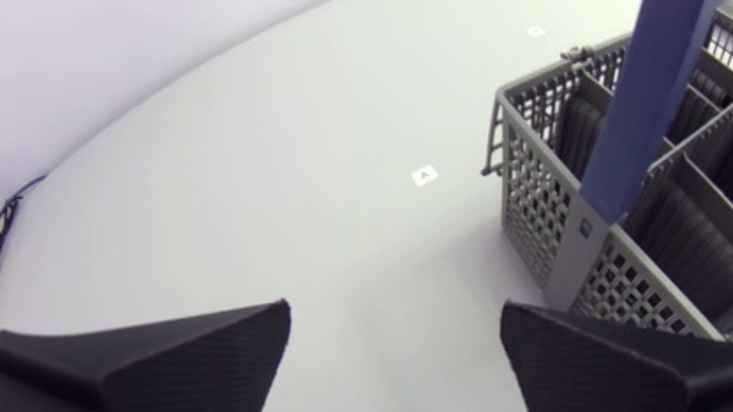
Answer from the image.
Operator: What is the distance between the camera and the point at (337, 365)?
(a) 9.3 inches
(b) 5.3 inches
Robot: a
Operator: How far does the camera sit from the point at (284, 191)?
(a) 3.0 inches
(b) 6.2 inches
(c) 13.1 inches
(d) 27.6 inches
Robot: c
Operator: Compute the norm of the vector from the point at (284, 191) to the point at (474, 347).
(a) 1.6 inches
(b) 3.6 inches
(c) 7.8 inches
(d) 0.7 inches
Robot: c
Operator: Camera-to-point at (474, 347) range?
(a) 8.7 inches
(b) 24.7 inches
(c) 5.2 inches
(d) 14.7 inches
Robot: a
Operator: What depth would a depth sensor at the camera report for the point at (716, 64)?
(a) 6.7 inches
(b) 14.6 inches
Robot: a
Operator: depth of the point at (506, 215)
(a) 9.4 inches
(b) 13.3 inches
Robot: a
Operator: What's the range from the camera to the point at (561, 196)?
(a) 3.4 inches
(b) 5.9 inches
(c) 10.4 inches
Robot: b
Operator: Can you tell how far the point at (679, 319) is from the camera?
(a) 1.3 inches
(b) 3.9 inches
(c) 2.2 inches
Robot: b
